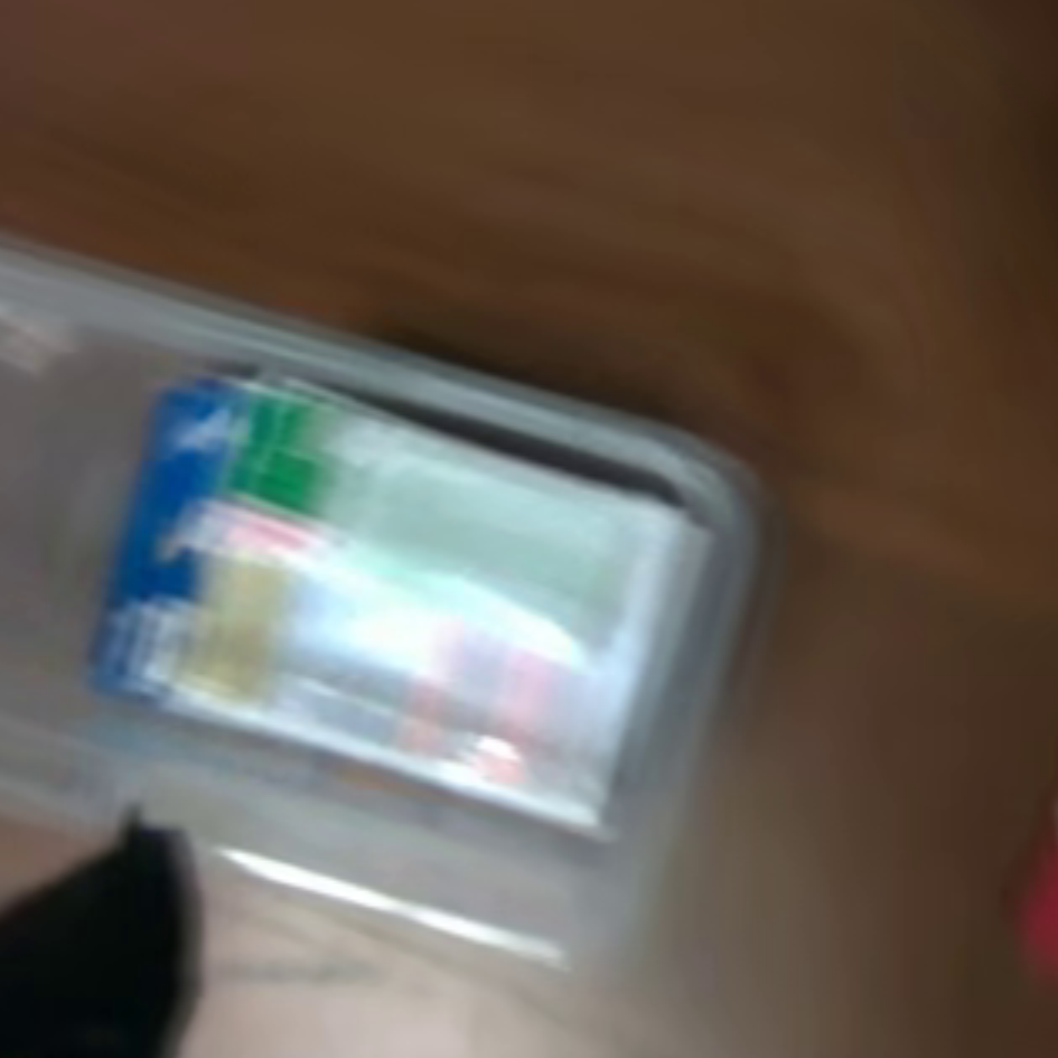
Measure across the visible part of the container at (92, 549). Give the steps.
Actual size ≈ 18.5 cm
Edge pixels: (50, 817), (201, 298)
Apparent size = √((201 − 50)² + (817 − 298)²) = 541 px
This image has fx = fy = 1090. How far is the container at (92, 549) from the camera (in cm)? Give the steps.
Distance from the camera = focal length × actual size / apparent size = 1090 × 18.5 / 541 = 37.3 cm
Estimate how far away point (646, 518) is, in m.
0.340
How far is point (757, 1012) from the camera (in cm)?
35.9
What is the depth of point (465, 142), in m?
0.365
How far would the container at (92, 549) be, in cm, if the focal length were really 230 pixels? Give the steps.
Distance from the camera = focal length × actual size / apparent size = 230 × 18.5 / 541 = 7.9 cm
